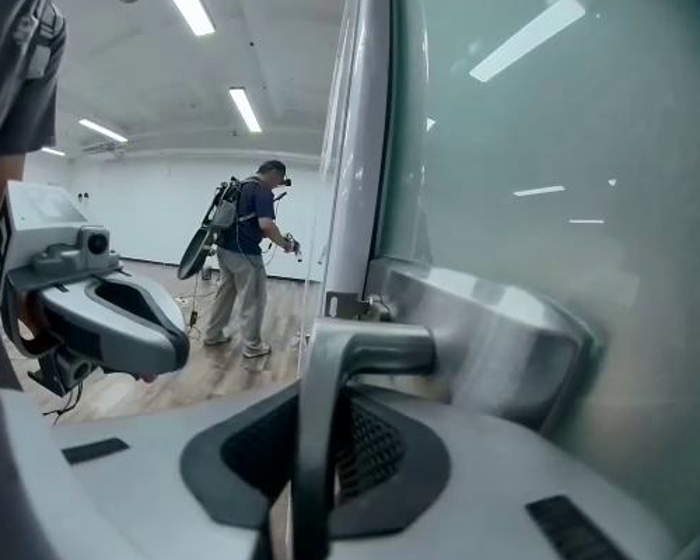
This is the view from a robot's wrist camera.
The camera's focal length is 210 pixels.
(1) Report the depth value at the spot at pixel <307, 158>. Report lengths in m. Answer in JSON.
Solution: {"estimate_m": 4.00}
(2) Of the spot at pixel <403, 142> and the spot at pixel <158, 238>, which has the smaller depth? Answer in JSON.
Solution: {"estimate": "spot at pixel <403, 142>"}
(3) Give the range difference of the spot at pixel <305, 143> relative to the spot at pixel <270, 363>. Report lengths in m. Answer in JSON.
Solution: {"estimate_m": 2.21}
(4) Which is closest to the camera between the spot at pixel <164, 255> and the spot at pixel <252, 381>? Answer in JSON.
Solution: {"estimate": "spot at pixel <252, 381>"}
(5) What distance is there between the spot at pixel <270, 363> and the spot at pixel <305, 143>? Report lengths in m. Answer in JSON.
Solution: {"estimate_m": 4.31}
